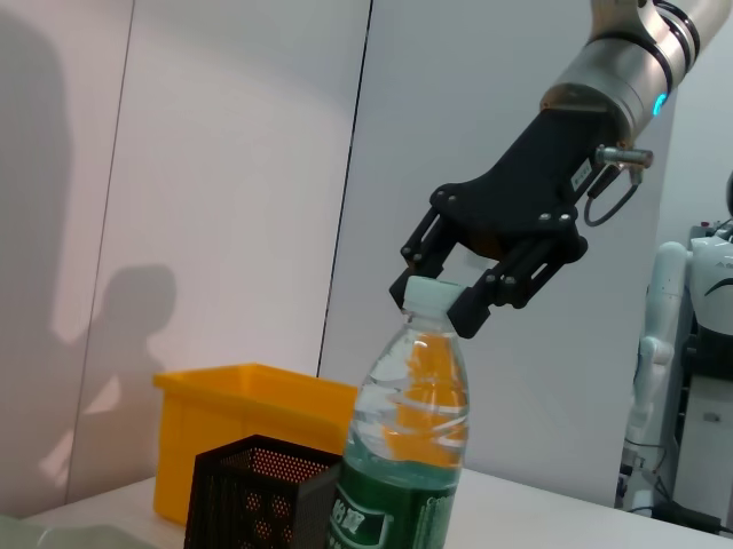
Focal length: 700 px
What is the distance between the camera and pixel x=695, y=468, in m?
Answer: 2.36
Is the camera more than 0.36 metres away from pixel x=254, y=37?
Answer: Yes
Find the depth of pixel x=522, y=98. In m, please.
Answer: 0.88
